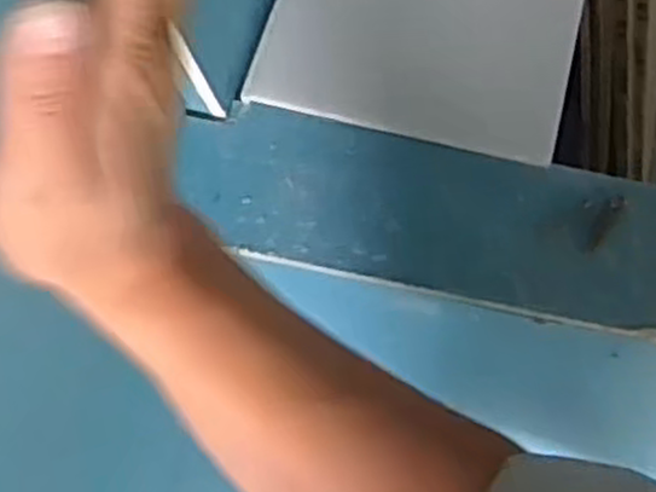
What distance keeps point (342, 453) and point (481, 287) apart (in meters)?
0.176

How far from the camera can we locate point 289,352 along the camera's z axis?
1.225ft

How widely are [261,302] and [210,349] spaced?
0.029 metres

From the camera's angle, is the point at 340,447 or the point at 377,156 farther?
the point at 377,156

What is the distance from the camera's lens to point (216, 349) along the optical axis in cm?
35.5

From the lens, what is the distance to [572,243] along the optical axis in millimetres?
522

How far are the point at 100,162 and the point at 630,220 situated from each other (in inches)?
13.40

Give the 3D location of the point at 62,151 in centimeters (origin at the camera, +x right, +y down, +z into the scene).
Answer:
(-7.3, -2.7, 27.1)

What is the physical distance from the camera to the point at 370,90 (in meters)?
0.564

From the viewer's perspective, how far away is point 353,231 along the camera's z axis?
54.9 cm

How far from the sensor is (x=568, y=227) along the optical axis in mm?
524

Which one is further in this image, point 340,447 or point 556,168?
point 556,168

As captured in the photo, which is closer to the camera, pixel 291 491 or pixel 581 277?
pixel 291 491

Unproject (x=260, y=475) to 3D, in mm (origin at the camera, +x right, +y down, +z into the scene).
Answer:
(-25, 91, 392)

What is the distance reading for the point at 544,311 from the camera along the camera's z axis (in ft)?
1.736

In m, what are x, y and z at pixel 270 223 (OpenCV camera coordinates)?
(-0.033, -0.015, 0.558)

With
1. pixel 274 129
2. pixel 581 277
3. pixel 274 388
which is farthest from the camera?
pixel 274 129

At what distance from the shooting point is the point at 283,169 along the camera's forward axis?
565 millimetres

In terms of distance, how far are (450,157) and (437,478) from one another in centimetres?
21.0

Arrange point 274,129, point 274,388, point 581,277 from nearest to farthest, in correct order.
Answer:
point 274,388
point 581,277
point 274,129

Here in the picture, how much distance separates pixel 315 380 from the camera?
38.1cm

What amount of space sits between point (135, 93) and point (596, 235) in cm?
32.3

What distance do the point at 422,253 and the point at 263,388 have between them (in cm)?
19.5
